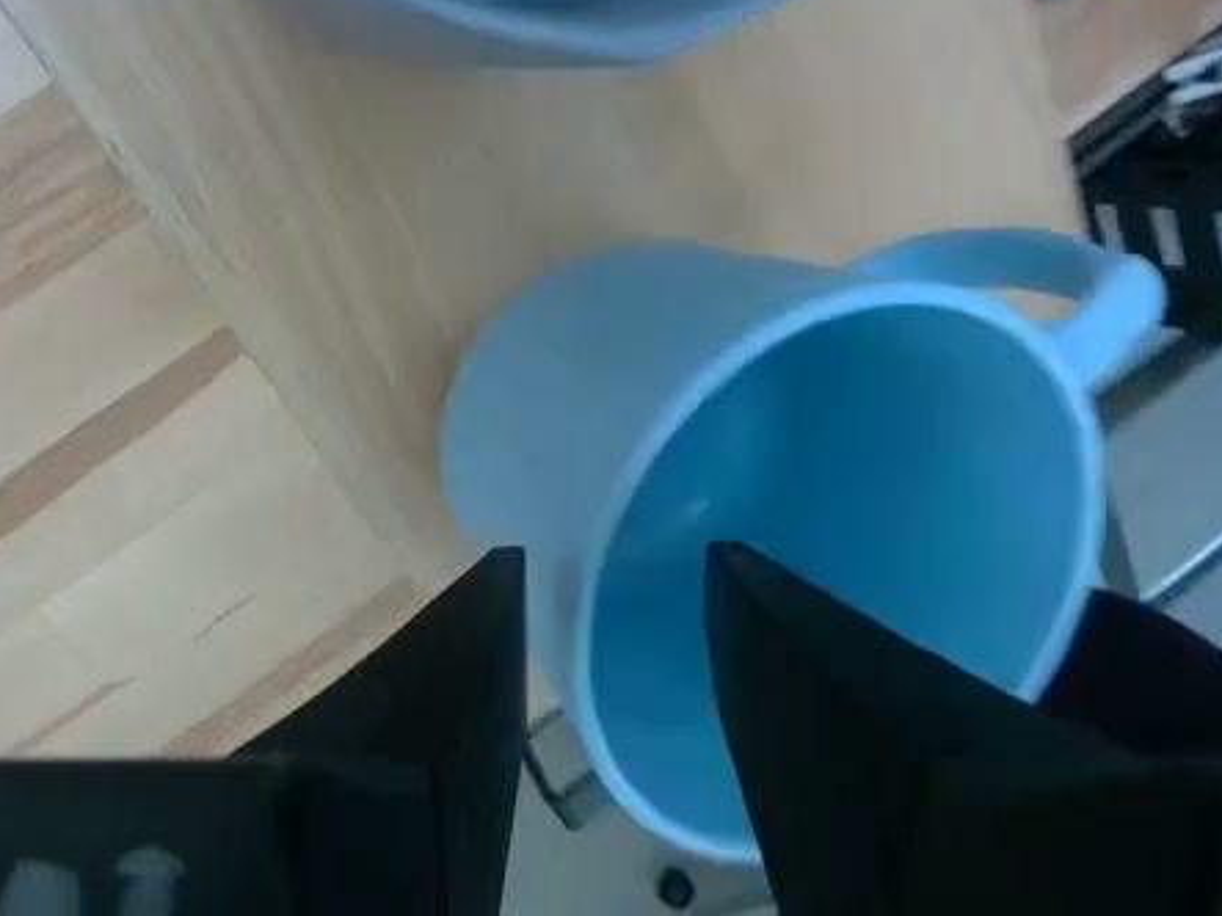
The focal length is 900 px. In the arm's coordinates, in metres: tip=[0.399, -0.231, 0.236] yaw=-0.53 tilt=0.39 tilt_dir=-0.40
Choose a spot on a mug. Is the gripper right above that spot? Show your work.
Mug: at (726, 451)
Going straight down, the gripper lands at: (408, 392)
Offset right in the image ≈ 0.061 m
Offset up in the image ≈ -0.011 m
Image right, in the arm's axes = (cos(yaw), sin(yaw)) = (cos(-0.53), sin(-0.53)) = (0.863, -0.506)
Image up, in the arm's axes = (-sin(yaw), cos(yaw)) = (0.506, 0.863)
Move = offset right · image right + offset up · image up = 0.061 · (0.863, -0.506) + (-0.011) · (0.506, 0.863) = (0.047, -0.040) m
New position = tip + move = (0.399, -0.231) + (0.047, -0.040) = (0.446, -0.271) m
Distance to move = √(0.047² + (-0.040)²) = 0.062 m
Lined up (within 0.02 m)? 0.062 ≥ 0.02, so no
